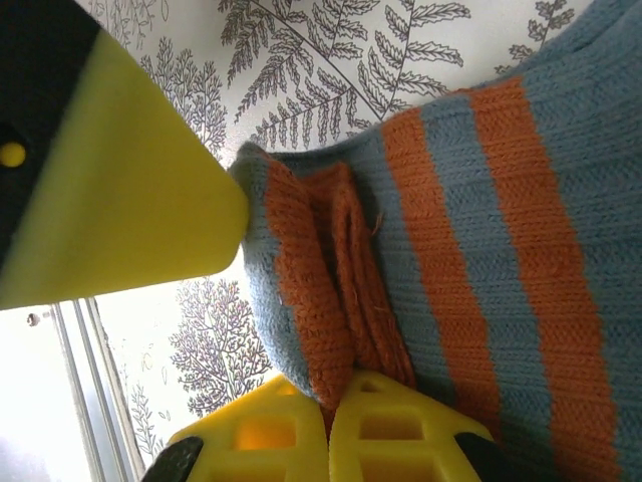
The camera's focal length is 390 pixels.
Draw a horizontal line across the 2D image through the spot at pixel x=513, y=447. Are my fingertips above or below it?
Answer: Above.
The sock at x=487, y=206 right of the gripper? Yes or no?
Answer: Yes.
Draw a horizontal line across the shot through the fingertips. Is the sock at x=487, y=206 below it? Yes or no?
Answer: No.
